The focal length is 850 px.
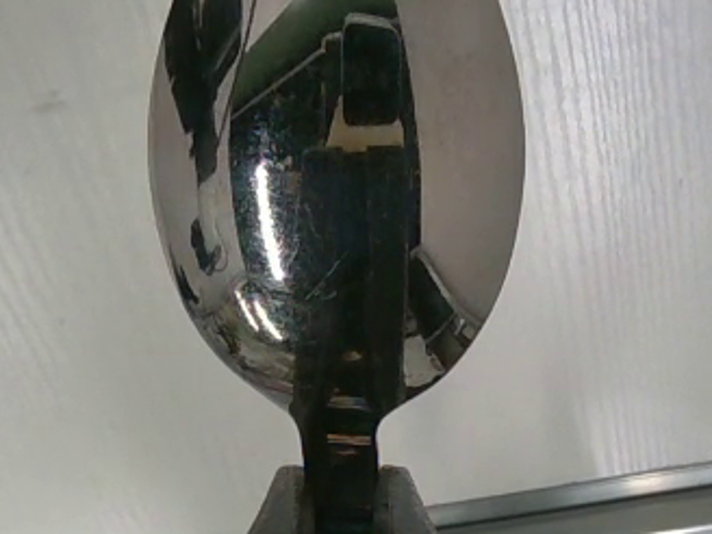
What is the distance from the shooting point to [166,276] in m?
0.28

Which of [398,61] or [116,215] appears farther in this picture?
[116,215]

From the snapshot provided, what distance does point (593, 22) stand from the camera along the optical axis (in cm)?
24.7

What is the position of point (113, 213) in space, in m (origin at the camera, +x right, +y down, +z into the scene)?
(-0.076, -0.016, 0.272)

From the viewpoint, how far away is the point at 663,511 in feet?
1.03

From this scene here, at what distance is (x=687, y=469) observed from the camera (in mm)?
310

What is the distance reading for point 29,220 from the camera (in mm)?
273

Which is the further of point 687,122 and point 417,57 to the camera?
point 687,122

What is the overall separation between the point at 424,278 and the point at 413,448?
0.630ft

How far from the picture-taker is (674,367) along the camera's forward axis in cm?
29.1

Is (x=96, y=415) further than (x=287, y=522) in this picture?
Yes

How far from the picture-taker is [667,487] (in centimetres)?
31.4

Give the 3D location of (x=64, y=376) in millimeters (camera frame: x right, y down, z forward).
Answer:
(-102, 39, 297)

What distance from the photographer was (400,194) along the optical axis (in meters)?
0.12

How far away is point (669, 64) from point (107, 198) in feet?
0.57

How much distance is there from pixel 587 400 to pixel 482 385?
0.04 meters

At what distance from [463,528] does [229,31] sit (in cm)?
24.8
